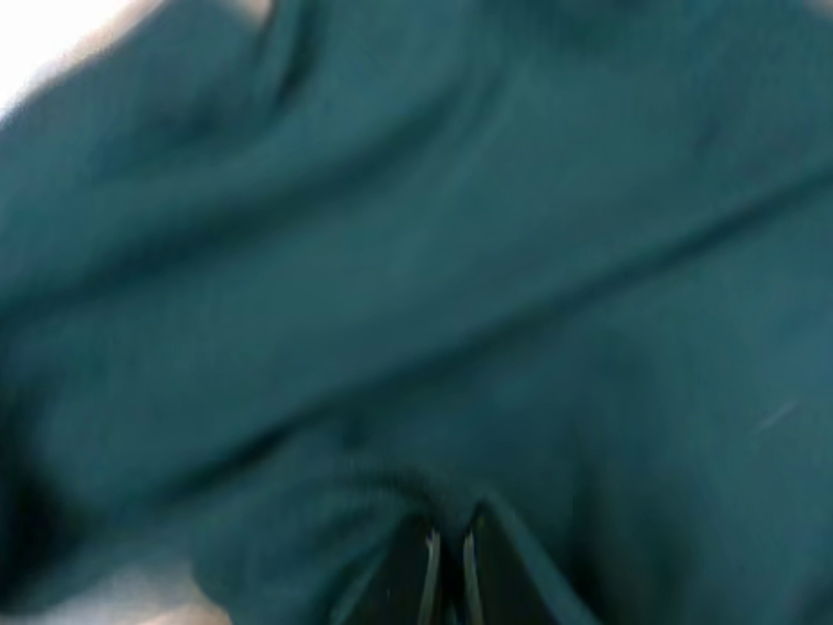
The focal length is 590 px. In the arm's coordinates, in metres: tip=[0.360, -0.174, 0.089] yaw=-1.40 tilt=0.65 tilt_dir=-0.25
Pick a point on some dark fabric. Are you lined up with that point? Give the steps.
Dark fabric: at (562, 259)
Where the gripper would land if lowered straight down: (366, 464)
Gap right in the image ≈ 0.069 m
Gap up in the image ≈ 0.071 m
Image right, in the arm's axes = (cos(yaw), sin(yaw)) = (cos(-1.40), sin(-1.40)) = (0.170, -0.985)
Image up, in the arm's axes = (-sin(yaw), cos(yaw)) = (0.985, 0.170)
Move = gap right × image right + gap up × image up = 0.069 × (0.170, -0.985) + 0.071 × (0.985, 0.170) = (0.082, -0.056) m
Target = tip + move = (0.360, -0.174) + (0.082, -0.056) = (0.442, -0.230) m
Distance to move = √(0.082² + (-0.056)²) = 0.099 m
Lined up (within 0.02 m)? 0.099 ≥ 0.02, so no
